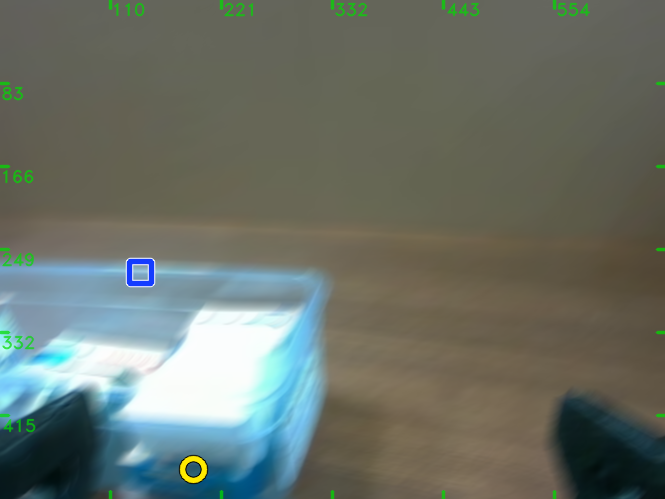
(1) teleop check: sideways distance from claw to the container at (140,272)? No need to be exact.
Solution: 16cm left.
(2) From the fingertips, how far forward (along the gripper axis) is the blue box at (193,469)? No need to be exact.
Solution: 11cm.
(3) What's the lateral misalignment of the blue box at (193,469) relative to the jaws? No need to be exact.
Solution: 8cm left.
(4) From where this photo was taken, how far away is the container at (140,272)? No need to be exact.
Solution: 38cm.
